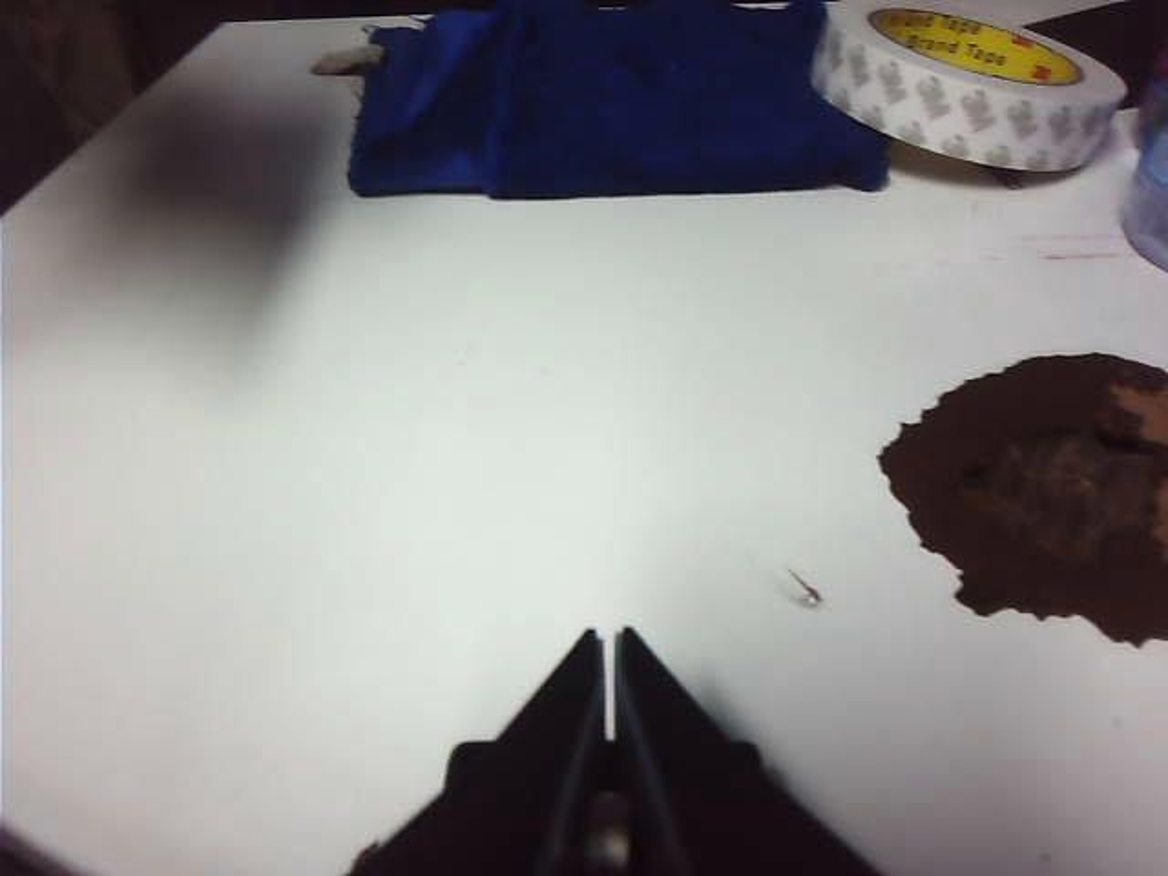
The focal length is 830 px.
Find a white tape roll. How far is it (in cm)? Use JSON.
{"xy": [968, 77], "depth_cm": 28.8}
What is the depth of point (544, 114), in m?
0.327
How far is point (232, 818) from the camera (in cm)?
14.7
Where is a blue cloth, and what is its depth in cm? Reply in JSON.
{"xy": [612, 95], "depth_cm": 33.4}
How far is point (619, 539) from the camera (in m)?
0.191
